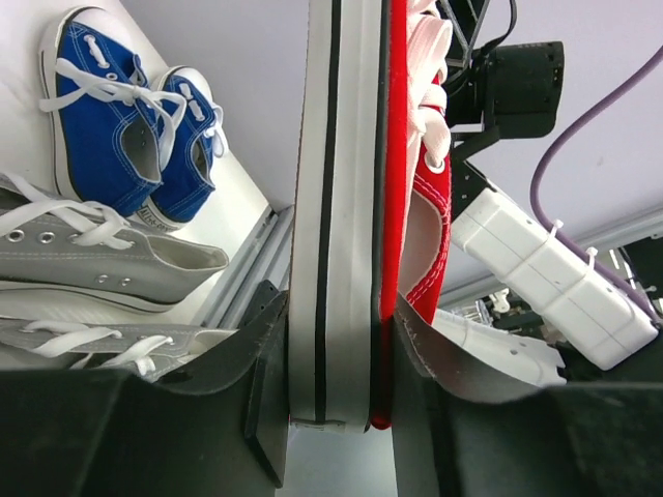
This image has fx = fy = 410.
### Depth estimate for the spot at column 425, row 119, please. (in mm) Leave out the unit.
171

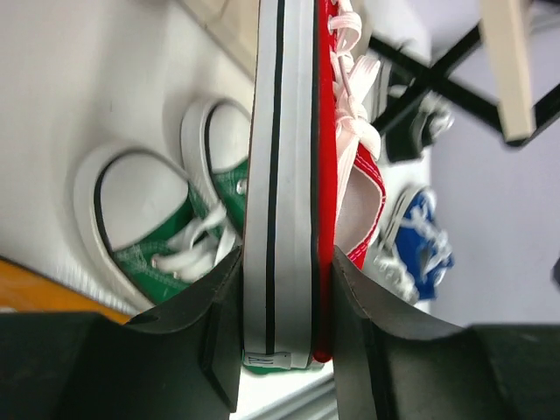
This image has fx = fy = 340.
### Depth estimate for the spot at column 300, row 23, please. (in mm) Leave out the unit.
137

